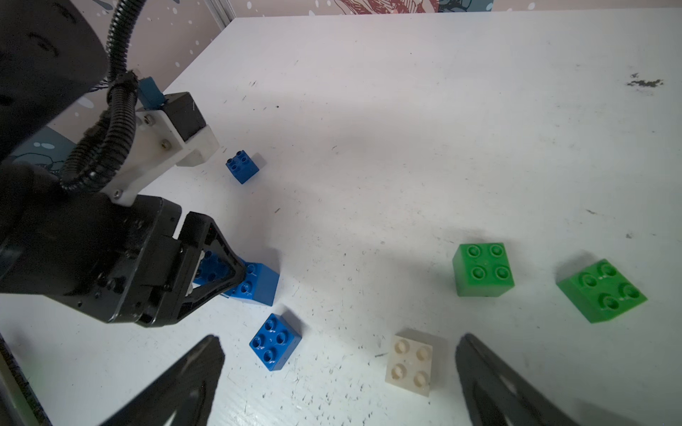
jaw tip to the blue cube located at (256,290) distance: 15 centimeters
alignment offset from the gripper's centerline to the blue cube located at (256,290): 8 centimeters left; 7 centimeters down
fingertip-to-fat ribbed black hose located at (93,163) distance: 14 centimeters
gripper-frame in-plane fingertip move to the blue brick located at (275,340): 6 centimeters left; 10 centimeters down
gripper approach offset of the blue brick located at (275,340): 8 centimeters
